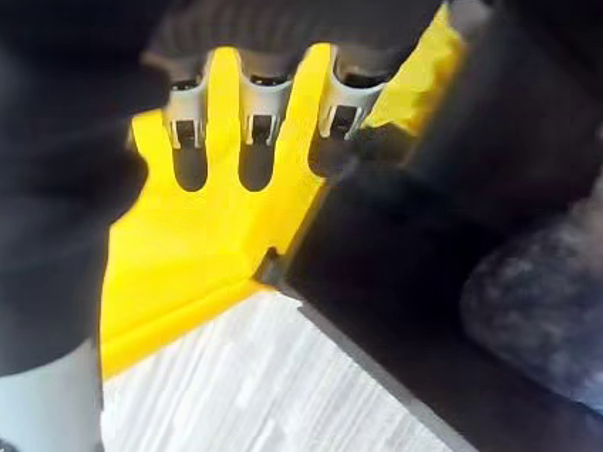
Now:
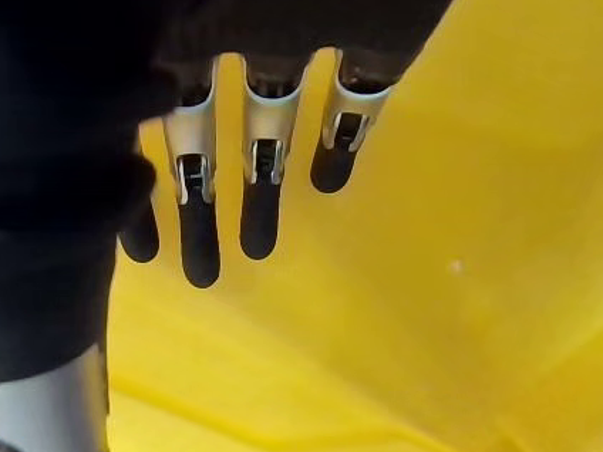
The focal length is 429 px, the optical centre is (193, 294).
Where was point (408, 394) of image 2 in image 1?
hidden
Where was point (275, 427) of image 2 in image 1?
hidden
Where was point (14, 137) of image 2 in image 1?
on the gripper
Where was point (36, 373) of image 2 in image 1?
on the gripper
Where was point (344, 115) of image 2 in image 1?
on the gripper
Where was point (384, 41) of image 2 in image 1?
on the gripper
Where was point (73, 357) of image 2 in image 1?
on the gripper
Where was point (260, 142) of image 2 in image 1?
on the gripper
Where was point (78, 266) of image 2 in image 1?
on the gripper
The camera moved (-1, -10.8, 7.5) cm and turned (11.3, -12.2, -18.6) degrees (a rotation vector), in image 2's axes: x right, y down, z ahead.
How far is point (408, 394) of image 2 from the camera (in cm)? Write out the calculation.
Match in image 1: hidden, so can't triangulate
Depth ≈ 21.4 cm
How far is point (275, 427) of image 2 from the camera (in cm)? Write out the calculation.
Match in image 1: hidden, so can't triangulate
Depth ≈ 21.2 cm
